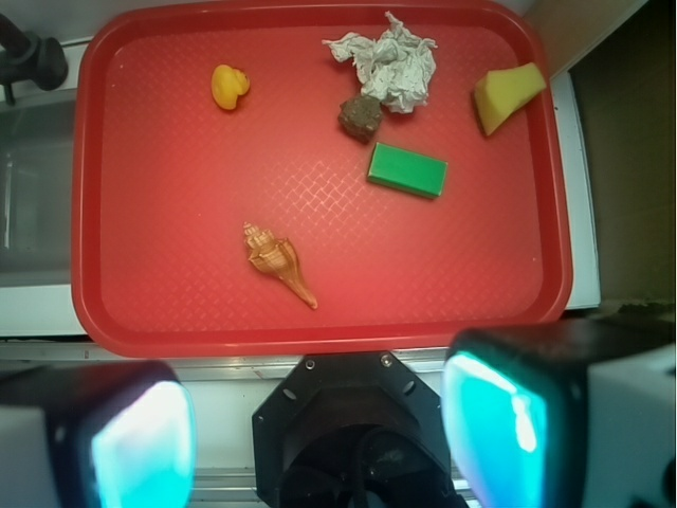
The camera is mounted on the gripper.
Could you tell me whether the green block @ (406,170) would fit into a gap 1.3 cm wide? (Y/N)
N.
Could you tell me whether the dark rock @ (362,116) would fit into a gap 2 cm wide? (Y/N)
N.
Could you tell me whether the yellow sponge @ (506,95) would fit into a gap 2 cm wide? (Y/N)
N.
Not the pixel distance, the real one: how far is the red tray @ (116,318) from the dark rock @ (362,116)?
About 26 cm.
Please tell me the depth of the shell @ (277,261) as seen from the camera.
About 27 cm.
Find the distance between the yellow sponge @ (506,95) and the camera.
About 27 cm.
